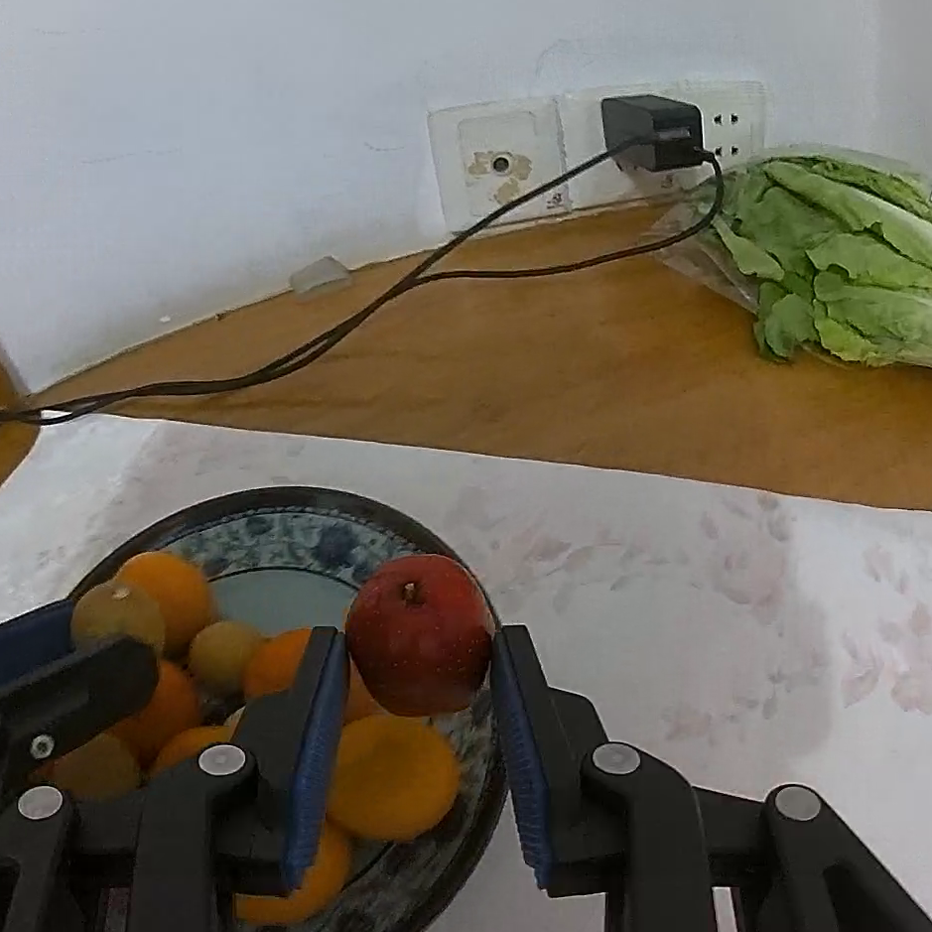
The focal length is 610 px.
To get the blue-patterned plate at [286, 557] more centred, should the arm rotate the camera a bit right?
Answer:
no
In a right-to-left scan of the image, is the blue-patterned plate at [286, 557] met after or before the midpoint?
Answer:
after
